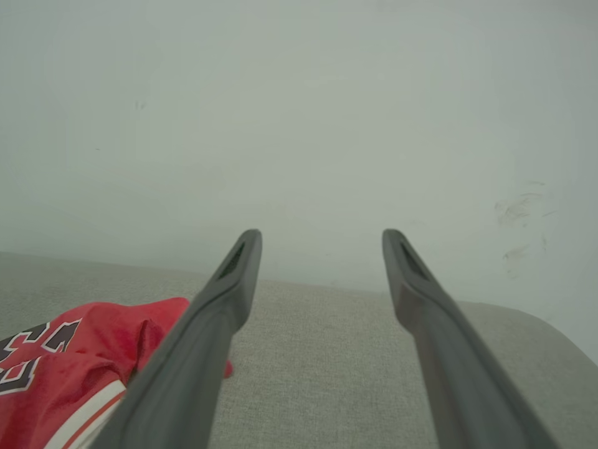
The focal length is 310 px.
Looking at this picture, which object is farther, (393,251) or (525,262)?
(525,262)

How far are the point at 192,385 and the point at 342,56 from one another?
56.6 centimetres

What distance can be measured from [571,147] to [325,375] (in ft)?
1.910

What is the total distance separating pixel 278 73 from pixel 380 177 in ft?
0.865

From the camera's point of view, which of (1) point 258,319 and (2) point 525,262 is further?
(2) point 525,262

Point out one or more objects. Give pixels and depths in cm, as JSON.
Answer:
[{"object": "garment", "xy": [33, 368], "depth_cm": 22.0}]

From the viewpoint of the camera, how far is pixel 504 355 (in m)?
0.336

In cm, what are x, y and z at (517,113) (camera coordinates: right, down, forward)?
(38.3, -19.5, 49.8)

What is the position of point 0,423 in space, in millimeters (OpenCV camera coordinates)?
(-192, 128, 192)

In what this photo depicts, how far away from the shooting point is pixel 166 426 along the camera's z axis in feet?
0.179

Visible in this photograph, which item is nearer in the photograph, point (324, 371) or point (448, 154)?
point (324, 371)

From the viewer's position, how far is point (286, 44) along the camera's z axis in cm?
52.4

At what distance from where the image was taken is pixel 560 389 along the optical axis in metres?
0.291

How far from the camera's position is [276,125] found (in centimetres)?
56.8

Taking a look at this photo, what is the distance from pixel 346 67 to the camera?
1.705 ft

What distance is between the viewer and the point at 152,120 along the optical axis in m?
0.599

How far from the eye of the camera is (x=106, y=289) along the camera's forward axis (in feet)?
1.388

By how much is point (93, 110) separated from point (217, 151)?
262mm
